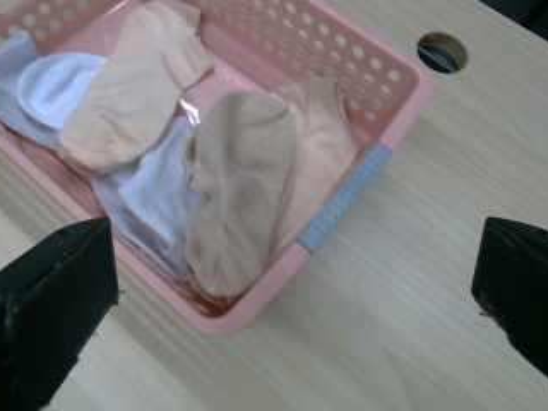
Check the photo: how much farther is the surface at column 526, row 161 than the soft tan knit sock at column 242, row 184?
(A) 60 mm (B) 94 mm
A
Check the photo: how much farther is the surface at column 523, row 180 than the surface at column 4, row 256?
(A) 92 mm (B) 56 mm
B
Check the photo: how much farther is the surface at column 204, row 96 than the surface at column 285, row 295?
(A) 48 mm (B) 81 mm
A
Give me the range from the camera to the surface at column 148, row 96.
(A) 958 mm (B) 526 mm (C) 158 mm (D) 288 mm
D
